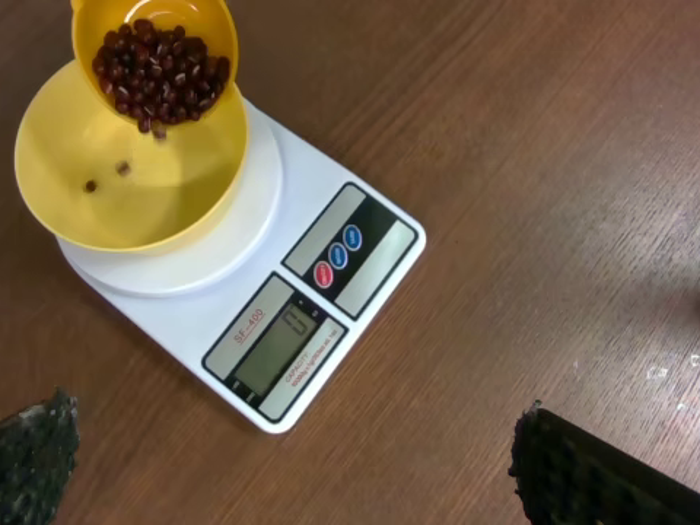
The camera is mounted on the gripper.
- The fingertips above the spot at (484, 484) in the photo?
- Yes.
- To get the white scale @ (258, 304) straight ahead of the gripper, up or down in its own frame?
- Down.
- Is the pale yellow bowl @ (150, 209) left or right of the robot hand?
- Left.
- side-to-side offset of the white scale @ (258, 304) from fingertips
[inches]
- Left by 1.0 in.
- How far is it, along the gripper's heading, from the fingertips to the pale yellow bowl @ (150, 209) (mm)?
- Approximately 188 mm.
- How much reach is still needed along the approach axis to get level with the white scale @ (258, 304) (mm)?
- Approximately 165 mm.
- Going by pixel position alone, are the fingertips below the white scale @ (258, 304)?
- Yes.
